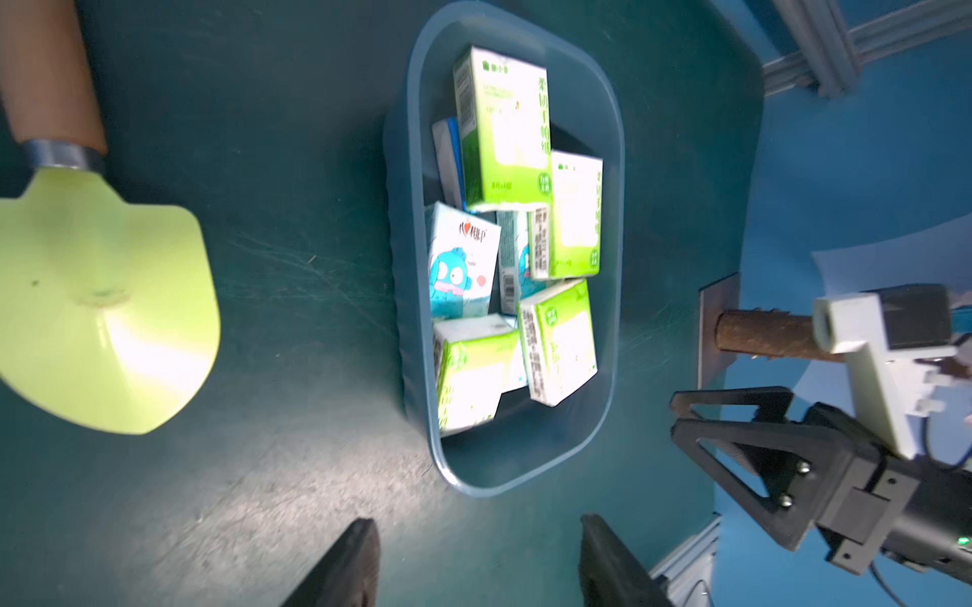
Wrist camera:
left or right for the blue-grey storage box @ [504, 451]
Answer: Right.
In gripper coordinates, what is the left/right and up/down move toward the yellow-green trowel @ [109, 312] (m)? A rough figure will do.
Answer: Left by 0.15 m, then up by 0.03 m.
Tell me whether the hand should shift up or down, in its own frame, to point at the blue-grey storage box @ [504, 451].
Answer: Down.
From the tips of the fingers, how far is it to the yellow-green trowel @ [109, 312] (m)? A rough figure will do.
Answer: 0.17 m.
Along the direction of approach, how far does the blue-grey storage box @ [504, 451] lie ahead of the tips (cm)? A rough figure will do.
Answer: 11 cm.
